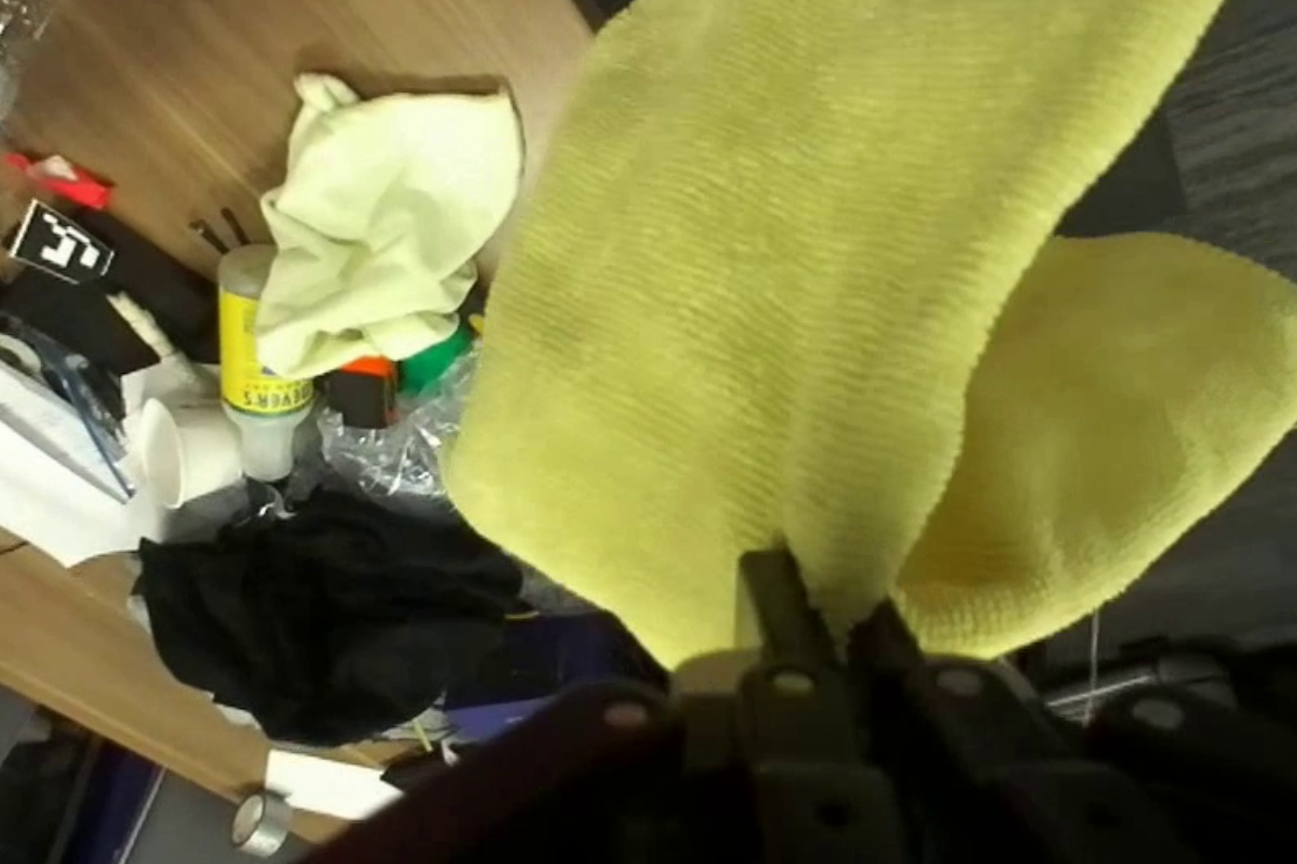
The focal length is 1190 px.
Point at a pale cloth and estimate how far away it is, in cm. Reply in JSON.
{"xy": [393, 222], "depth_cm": 81.4}
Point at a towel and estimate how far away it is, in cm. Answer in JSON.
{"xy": [751, 287], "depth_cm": 16.7}
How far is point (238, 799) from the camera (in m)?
1.895
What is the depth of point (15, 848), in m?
3.343
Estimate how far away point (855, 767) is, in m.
0.104
